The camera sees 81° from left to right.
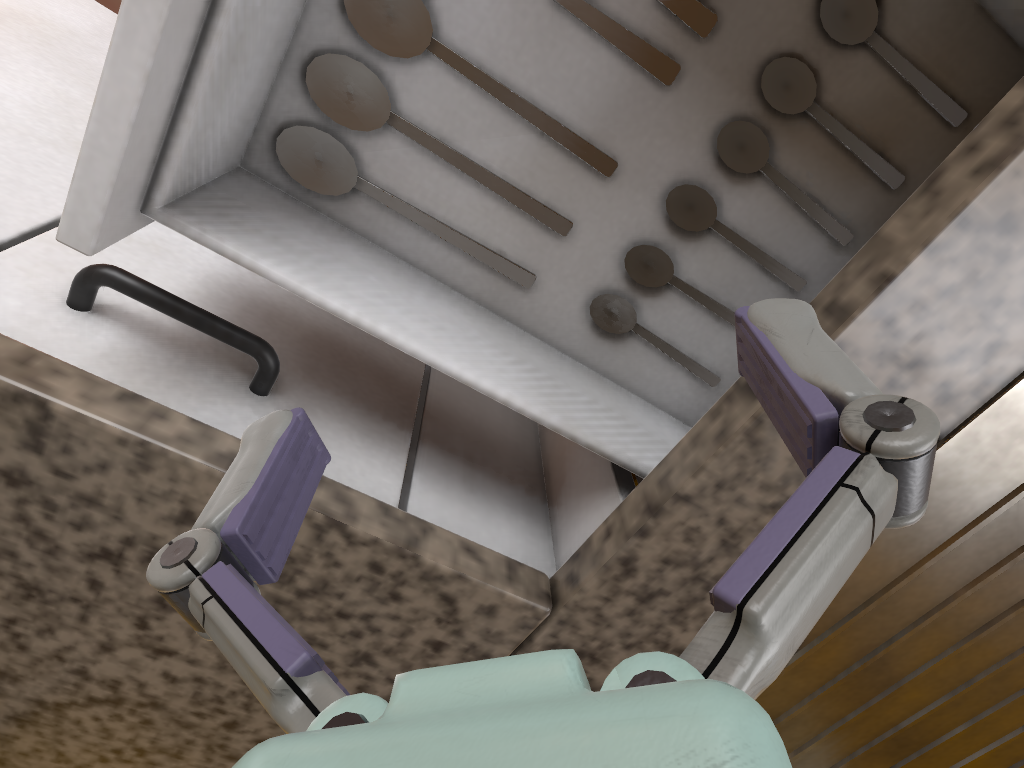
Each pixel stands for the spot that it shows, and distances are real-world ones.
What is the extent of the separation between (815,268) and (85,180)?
440 mm

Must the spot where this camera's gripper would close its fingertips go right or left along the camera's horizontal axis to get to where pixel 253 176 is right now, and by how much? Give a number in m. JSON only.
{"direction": "left", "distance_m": 0.168}

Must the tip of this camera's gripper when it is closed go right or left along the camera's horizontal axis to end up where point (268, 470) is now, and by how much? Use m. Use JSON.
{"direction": "left", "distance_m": 0.048}

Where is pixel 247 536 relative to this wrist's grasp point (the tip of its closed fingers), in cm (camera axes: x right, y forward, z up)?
(-4.7, -2.5, -2.6)

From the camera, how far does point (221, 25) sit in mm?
257

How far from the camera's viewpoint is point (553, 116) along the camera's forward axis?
1.242 ft

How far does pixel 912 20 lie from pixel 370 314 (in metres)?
0.366

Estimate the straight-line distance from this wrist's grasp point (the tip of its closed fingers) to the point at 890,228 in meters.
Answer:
0.221

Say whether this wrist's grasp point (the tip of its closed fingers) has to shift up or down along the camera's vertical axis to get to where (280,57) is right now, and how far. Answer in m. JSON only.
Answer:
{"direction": "up", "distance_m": 0.193}

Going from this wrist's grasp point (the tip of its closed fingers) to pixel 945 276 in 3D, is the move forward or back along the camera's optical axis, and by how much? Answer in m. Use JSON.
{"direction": "forward", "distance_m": 0.120}

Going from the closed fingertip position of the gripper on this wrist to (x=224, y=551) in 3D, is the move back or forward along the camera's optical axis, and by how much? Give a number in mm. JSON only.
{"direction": "back", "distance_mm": 27}

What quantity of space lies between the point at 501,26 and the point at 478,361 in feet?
0.649

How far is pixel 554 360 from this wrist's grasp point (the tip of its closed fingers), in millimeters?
314

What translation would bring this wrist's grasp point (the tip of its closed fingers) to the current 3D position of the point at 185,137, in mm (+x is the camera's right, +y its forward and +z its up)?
(-153, 150, 115)

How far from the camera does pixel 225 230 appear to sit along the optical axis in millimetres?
313

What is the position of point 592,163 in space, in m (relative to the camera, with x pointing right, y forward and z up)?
(0.052, 0.391, 0.144)

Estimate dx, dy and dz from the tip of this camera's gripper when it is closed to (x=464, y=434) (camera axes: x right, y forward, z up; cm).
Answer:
(-4.0, 36.7, -4.1)

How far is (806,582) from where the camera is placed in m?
0.070

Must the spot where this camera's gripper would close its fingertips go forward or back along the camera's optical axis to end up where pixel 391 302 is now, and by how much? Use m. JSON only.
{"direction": "forward", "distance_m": 0.231}

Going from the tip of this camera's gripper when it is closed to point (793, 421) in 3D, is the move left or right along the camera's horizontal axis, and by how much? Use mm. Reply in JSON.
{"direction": "right", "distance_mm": 45}
